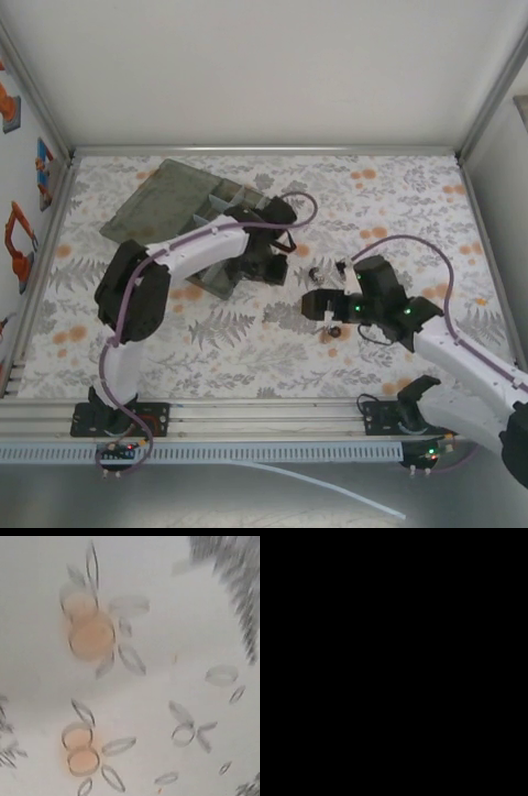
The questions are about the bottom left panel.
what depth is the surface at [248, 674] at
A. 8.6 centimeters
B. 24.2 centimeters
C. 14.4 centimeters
C
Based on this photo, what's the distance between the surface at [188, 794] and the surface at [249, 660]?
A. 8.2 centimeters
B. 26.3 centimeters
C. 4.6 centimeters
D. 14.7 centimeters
C
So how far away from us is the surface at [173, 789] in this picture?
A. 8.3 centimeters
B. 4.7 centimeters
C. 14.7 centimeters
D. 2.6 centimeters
C
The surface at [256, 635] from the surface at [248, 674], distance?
1.2 centimeters
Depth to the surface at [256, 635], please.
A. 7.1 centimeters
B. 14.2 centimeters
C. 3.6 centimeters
B
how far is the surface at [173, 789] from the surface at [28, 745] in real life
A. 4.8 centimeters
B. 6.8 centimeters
A
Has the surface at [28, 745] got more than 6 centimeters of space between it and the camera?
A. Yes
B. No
A
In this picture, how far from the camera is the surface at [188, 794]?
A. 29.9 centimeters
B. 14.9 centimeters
B
